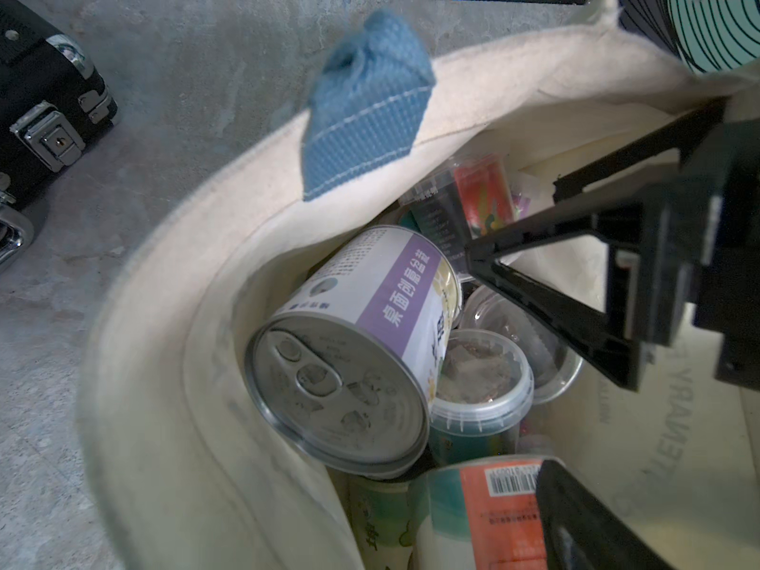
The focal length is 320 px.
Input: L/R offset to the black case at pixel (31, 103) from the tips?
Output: 20.8 cm left
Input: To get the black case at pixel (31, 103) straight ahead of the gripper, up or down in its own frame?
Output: up
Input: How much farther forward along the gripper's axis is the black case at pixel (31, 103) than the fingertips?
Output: 14.5 cm
